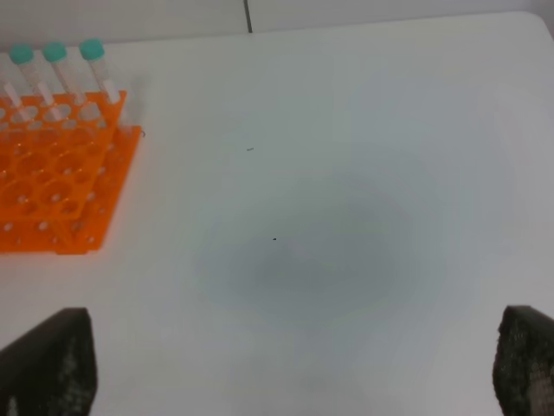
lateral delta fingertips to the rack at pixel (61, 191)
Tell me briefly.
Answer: Close to 19.4 cm to the left.
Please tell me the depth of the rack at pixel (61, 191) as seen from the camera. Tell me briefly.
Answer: About 46.9 cm from the camera.
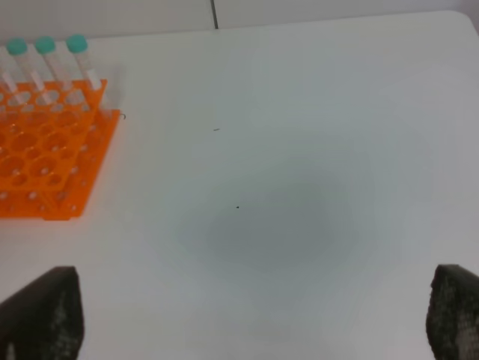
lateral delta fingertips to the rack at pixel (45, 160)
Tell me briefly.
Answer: Close to 20.3 cm to the left.
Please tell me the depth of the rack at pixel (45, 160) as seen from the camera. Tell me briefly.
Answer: About 47.2 cm from the camera.
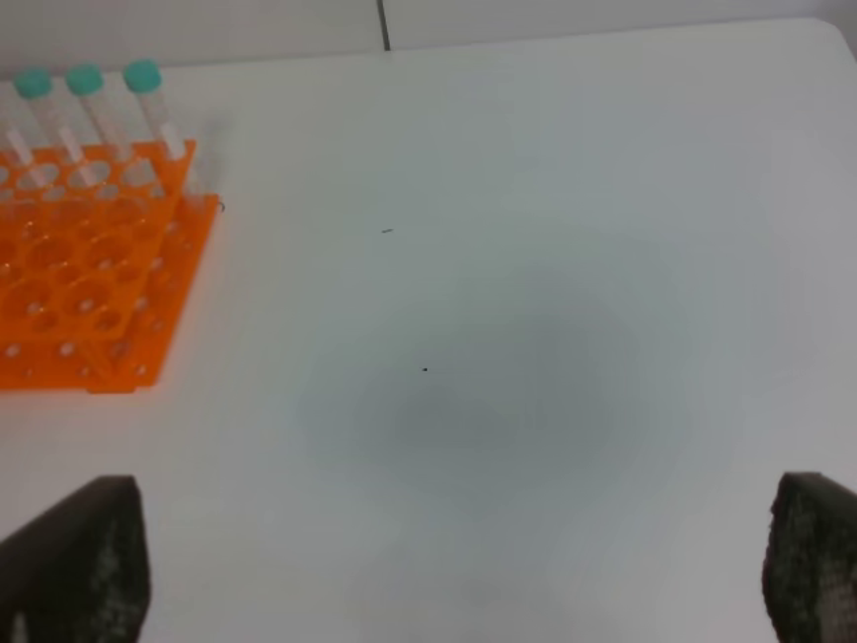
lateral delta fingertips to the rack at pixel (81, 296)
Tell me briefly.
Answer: Close to 20.2 cm to the left.
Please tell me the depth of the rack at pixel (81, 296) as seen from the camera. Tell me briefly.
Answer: About 46.8 cm from the camera.
